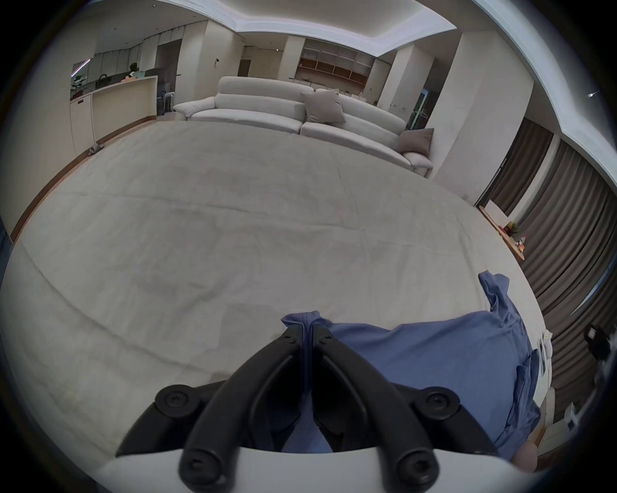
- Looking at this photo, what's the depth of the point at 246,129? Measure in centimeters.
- 59.2 centimeters
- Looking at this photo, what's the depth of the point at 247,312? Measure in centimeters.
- 16.5 centimeters
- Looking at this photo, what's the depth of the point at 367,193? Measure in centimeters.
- 40.7 centimeters
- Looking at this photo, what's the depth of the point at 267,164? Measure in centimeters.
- 38.5 centimeters
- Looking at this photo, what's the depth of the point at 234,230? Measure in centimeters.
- 22.9 centimeters
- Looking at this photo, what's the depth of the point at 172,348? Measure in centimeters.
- 11.9 centimeters
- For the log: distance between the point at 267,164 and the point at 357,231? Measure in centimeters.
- 25.4 centimeters
